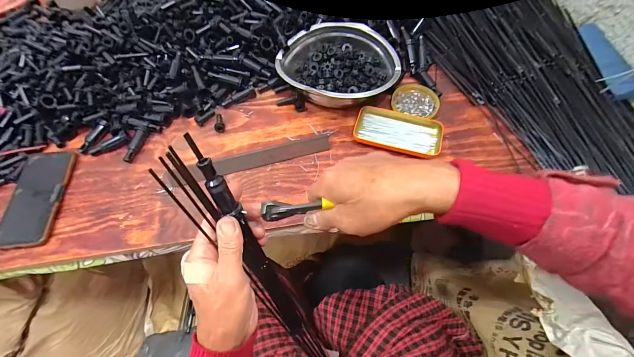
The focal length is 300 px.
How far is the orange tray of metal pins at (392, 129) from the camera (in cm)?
50.8
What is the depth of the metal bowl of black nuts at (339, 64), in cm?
55.3
